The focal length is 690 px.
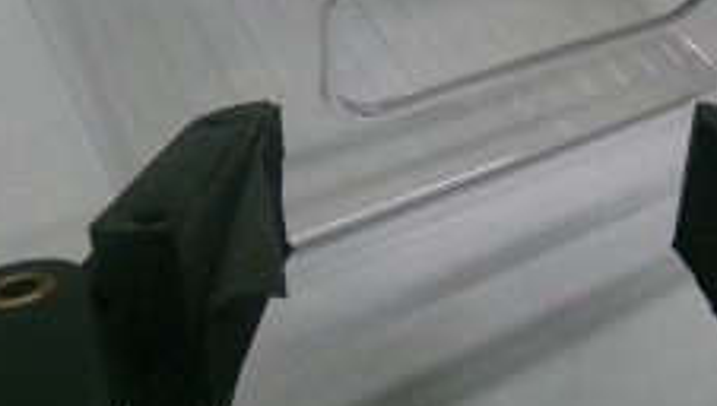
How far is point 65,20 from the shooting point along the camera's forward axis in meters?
0.085

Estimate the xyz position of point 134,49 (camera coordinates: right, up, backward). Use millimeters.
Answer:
(-28, 20, -92)

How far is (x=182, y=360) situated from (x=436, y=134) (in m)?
0.099

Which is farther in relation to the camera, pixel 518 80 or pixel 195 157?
pixel 518 80

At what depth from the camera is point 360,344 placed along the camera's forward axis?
13.5 centimetres

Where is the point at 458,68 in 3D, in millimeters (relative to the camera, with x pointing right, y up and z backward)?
(26, 35, -177)

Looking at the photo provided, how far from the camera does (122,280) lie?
7.7 centimetres

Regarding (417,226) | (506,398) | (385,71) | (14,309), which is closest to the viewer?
(14,309)

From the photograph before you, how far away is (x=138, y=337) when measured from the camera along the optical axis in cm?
7.9

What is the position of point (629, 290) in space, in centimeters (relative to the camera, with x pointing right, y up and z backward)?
(5.9, -1.9, -14.3)

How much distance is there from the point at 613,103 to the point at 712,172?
98mm

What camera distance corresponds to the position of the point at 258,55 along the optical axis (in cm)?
10.1

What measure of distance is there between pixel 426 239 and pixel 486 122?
38mm

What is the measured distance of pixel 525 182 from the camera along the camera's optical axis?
0.158m

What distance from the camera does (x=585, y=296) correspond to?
142mm

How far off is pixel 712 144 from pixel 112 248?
0.229 feet

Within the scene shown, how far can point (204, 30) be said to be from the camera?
9.3 centimetres

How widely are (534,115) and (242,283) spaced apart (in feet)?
0.345

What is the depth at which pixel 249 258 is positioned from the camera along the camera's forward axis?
0.090m

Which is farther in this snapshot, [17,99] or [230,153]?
[17,99]

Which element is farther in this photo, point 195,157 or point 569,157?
point 569,157

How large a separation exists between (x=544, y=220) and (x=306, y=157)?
0.056 metres

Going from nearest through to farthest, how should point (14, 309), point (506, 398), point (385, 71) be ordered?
point (14, 309)
point (506, 398)
point (385, 71)
